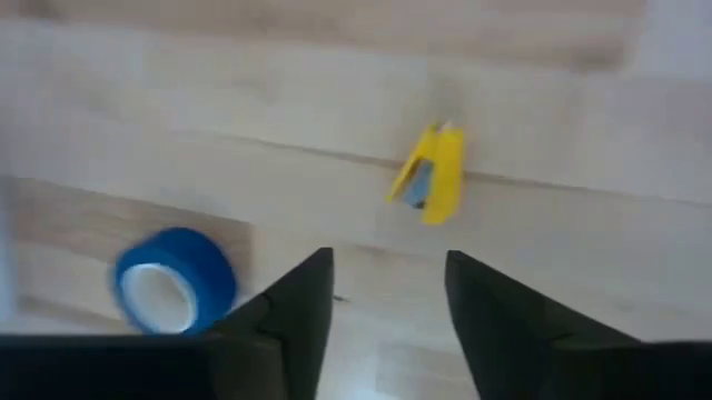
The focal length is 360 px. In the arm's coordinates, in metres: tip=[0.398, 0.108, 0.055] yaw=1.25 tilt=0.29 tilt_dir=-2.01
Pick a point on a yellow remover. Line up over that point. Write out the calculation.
Yellow remover: pixel (431, 175)
Where the gripper would land: (417, 204)
Error right in the image ≈ 0.005 m
Error up in the image ≈ 0.015 m
Image right, in the arm's axes = (cos(yaw), sin(yaw)) = (cos(1.25), sin(1.25)) = (0.315, 0.949)
Image up, in the arm's axes = (-sin(yaw), cos(yaw)) = (-0.949, 0.315)
Move = error right × image right + error up × image up = 0.005 × (0.315, 0.949) + 0.015 × (-0.949, 0.315) = (-0.013, 0.009) m
New position = tip + move = (0.398, 0.108) + (-0.013, 0.009) = (0.385, 0.117) m
Length of the move = √((-0.013)² + 0.009²) = 0.016 m
Already lined up (within 0.02 m)? 0.016 < 0.02, so yes
